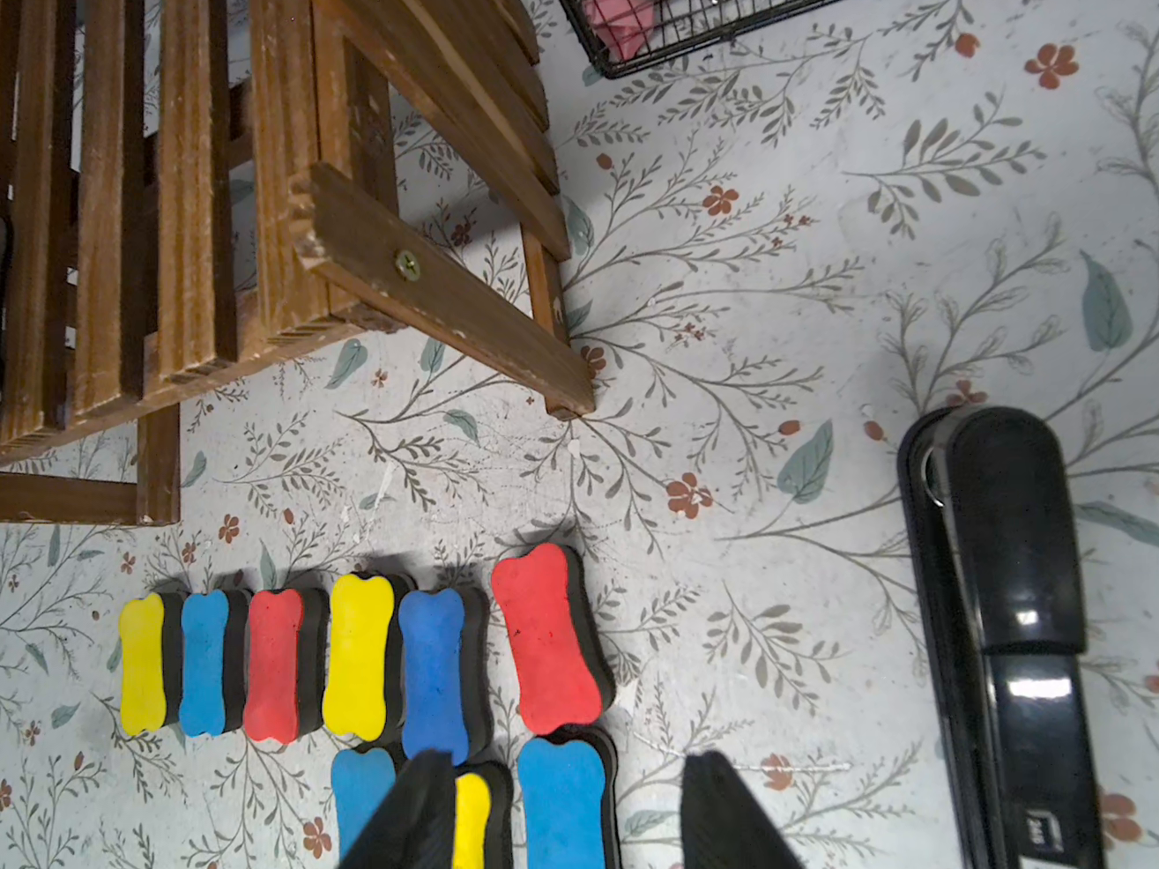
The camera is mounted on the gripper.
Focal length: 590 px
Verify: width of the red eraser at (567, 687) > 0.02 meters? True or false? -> true
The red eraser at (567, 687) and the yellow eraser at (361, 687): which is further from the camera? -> the yellow eraser
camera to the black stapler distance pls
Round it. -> 0.17 meters
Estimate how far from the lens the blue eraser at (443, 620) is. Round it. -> 0.28 meters
